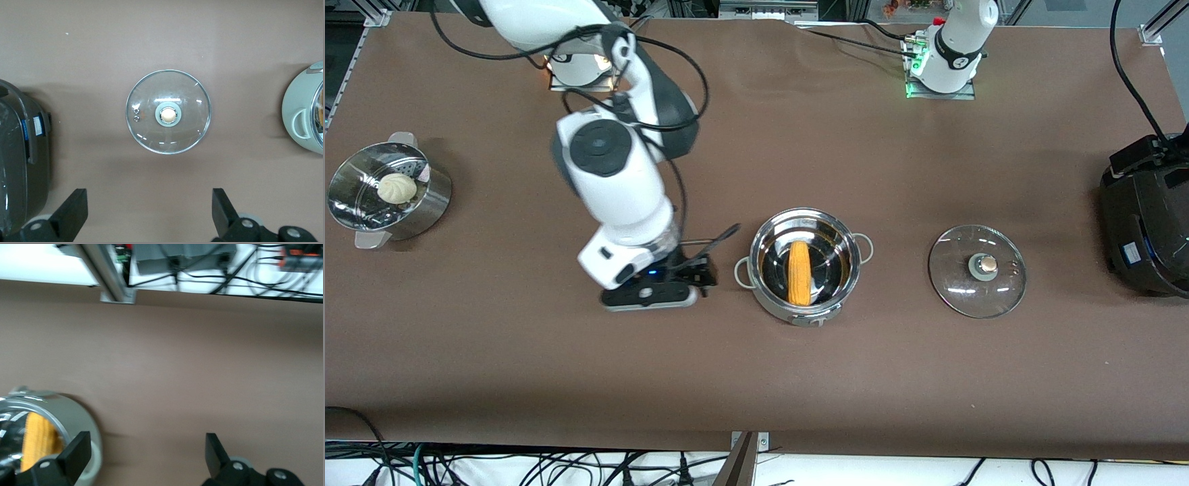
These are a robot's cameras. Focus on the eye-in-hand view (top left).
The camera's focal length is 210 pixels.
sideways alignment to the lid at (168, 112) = 2.1 centimeters right
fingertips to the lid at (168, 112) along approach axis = 38.6 centimeters
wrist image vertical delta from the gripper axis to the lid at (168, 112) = 3.0 centimeters up
